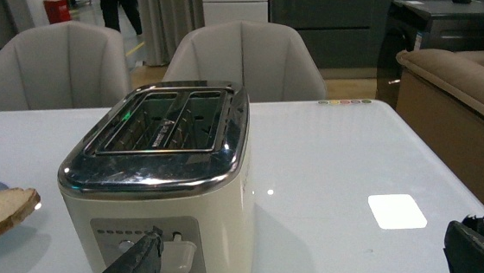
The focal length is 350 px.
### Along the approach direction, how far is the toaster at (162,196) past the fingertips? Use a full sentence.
Projected onto the approach axis, the distance from the fingertips to the toaster at (162,196) comes to 126 millimeters.

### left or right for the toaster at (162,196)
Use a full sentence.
With respect to the fingers, the toaster at (162,196) is located on the left.

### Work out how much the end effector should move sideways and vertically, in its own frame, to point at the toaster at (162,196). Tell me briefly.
Go 81 millimeters to the left and 81 millimeters down.

